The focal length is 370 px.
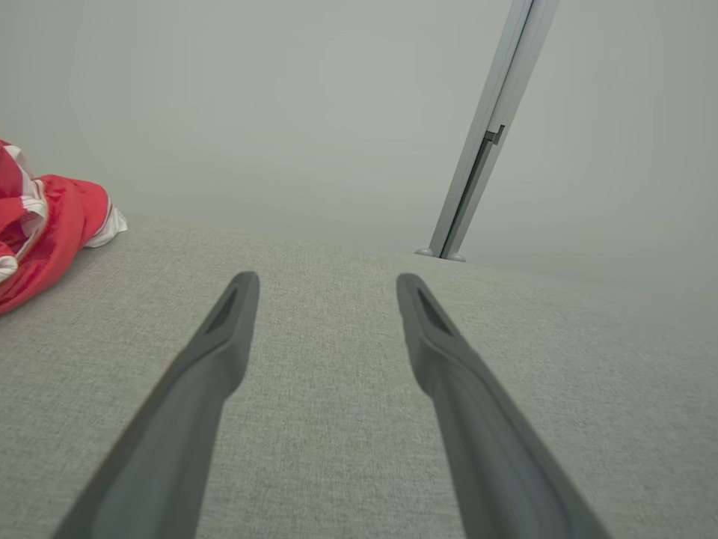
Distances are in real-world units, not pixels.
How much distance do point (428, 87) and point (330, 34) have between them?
0.603 ft

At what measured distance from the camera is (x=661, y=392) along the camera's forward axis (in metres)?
0.308

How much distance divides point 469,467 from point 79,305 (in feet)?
0.975

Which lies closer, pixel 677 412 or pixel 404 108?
pixel 677 412

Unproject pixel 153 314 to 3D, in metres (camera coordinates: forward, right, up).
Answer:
(0.264, -0.153, -0.034)

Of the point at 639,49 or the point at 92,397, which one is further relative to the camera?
the point at 639,49

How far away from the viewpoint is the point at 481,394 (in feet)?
0.229

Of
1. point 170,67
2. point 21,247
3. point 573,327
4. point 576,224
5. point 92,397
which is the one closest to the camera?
point 92,397

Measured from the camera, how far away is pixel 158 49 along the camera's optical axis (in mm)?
570

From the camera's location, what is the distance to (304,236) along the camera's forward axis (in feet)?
2.450

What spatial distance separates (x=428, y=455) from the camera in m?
0.214

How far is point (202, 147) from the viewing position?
25.74 inches

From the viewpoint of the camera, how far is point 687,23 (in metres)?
0.566

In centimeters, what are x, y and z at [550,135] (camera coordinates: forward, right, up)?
(65.8, 34.1, 23.9)

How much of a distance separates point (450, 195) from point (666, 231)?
1.498ft

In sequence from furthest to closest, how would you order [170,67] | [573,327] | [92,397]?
[170,67] → [573,327] → [92,397]

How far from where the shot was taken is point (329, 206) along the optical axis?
2.353ft

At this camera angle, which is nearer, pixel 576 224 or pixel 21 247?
pixel 21 247

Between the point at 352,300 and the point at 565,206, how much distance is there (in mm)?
590

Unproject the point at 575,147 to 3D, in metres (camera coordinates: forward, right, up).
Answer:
(0.669, 0.393, 0.221)

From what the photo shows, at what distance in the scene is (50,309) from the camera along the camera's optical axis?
0.248 m

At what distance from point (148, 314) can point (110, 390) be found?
0.070 meters

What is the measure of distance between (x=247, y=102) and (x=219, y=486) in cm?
60.8
